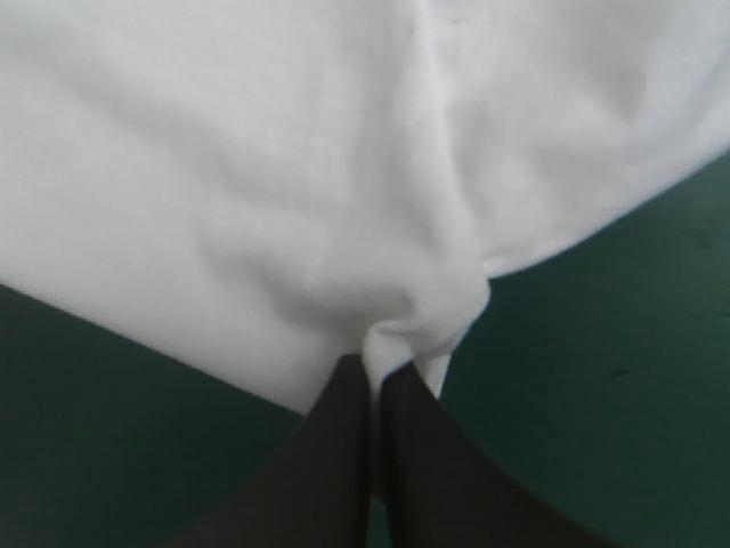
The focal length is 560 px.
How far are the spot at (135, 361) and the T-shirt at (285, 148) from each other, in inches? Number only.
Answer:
3.3
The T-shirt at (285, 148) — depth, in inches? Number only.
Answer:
5.1
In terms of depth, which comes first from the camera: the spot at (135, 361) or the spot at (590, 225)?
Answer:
spot at (590, 225)
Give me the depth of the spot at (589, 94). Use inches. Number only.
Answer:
4.6
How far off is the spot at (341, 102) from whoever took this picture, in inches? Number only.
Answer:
5.0
